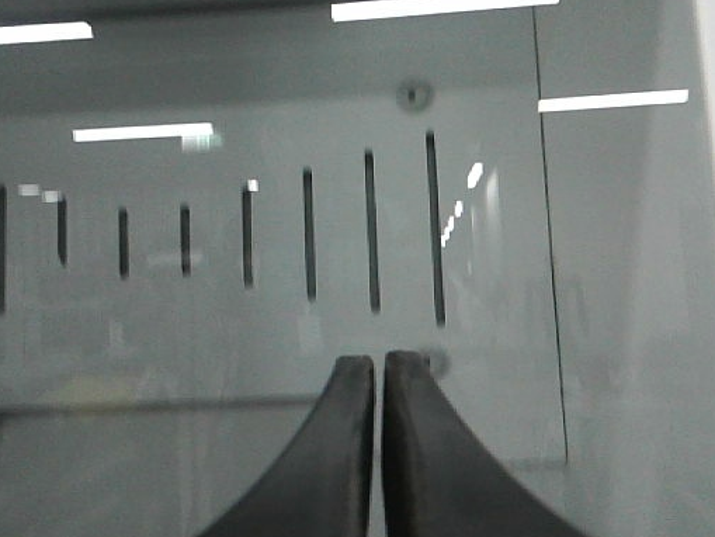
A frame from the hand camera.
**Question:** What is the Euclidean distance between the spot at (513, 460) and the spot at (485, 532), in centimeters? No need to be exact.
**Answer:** approximately 104 cm

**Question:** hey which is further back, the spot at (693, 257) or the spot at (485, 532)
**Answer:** the spot at (693, 257)

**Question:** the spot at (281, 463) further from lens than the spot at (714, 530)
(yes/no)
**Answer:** no

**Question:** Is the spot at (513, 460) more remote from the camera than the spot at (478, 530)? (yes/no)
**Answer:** yes

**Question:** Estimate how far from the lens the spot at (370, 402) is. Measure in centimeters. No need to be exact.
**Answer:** approximately 10 cm

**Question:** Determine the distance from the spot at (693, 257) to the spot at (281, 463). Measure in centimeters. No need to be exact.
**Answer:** approximately 14 cm

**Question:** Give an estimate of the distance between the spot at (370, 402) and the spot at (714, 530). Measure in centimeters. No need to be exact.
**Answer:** approximately 12 cm

